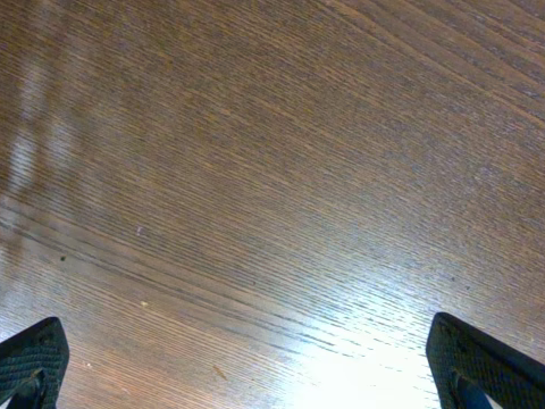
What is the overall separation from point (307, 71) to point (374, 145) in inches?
1.88

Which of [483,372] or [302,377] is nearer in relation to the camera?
[483,372]

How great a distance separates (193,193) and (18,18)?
0.371 feet

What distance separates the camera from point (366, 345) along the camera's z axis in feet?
0.720

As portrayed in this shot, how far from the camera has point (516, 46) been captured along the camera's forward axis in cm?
16.6

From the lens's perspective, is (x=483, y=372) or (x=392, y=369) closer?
(x=483, y=372)

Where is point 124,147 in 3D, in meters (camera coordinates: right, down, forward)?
(-0.074, -0.029, 0.180)

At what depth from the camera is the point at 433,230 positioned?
195 mm

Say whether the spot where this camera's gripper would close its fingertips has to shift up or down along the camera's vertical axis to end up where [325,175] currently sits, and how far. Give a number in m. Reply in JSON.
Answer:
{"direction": "up", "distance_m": 0.048}

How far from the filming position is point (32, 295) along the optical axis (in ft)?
0.689

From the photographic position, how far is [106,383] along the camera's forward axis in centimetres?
23.2

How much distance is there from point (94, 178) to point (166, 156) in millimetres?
41

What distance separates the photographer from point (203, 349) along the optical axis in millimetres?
222

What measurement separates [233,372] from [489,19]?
227mm

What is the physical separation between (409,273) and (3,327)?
0.245 m

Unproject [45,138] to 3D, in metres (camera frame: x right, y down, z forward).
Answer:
(-0.115, -0.034, 0.179)

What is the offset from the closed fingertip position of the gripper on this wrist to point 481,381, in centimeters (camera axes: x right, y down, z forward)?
(5.0, 0.2, -1.8)

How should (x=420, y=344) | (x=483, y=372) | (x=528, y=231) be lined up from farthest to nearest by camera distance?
(x=420, y=344) > (x=528, y=231) > (x=483, y=372)

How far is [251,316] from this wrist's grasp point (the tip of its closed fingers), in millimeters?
122

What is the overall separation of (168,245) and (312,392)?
0.130m

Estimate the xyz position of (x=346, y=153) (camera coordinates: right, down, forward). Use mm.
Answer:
(36, -24, 181)

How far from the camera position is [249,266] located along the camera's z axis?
0.202 metres

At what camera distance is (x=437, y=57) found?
0.167m

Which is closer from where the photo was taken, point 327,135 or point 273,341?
point 327,135

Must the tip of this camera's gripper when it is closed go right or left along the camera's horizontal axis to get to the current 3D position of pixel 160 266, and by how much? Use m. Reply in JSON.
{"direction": "left", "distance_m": 0.056}

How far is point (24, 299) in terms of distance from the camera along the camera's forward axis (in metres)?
0.211

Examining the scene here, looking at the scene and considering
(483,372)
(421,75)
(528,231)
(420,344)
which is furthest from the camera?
(420,344)
